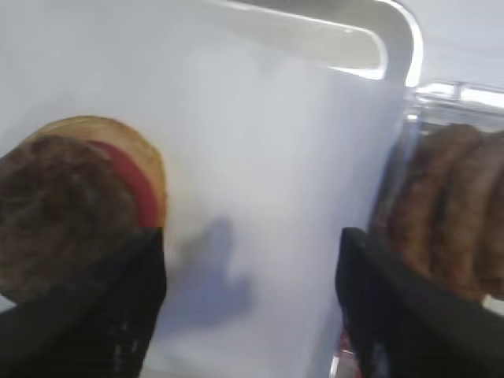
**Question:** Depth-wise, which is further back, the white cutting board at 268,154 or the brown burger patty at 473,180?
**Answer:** The white cutting board is more distant.

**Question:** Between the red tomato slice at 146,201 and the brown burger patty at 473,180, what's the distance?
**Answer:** My estimate is 16.4 centimetres.

